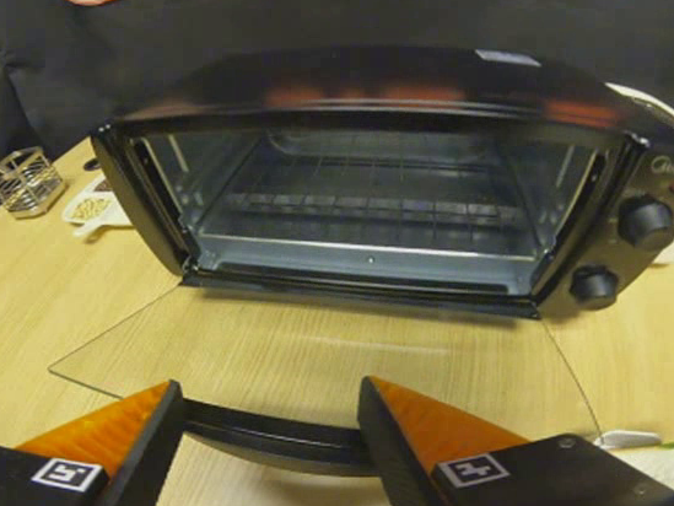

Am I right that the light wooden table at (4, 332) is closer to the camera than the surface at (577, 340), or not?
no
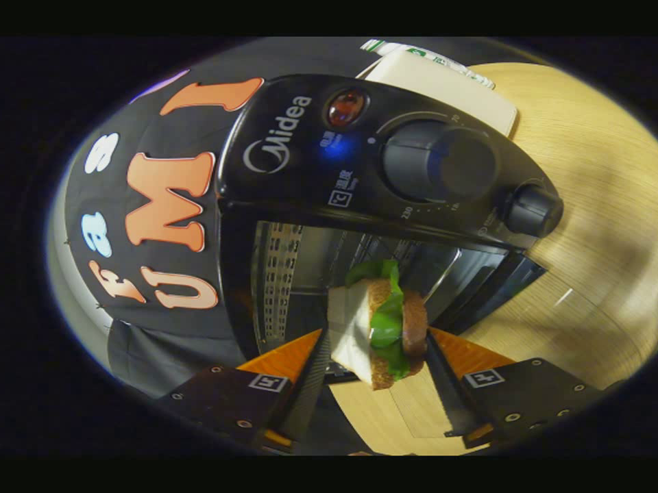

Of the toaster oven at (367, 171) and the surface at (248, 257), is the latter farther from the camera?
yes
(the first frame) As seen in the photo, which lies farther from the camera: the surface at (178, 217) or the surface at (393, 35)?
surface at (393, 35)
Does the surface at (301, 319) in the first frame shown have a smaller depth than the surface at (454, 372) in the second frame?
no
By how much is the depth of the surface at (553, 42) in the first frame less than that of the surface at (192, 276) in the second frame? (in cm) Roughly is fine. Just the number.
16
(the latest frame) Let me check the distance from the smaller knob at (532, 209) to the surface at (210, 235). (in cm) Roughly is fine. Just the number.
67
